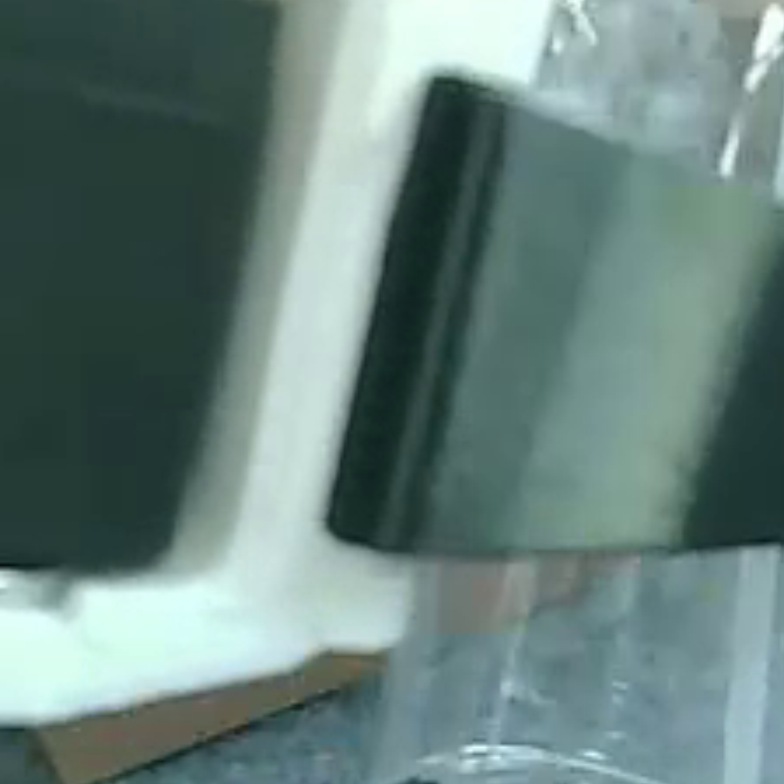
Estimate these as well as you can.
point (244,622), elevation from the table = 0.151 m
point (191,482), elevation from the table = 0.157 m
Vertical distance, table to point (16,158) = 0.174 m
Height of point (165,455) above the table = 0.159 m
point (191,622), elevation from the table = 0.151 m
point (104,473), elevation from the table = 0.159 m
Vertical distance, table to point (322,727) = 0.000 m
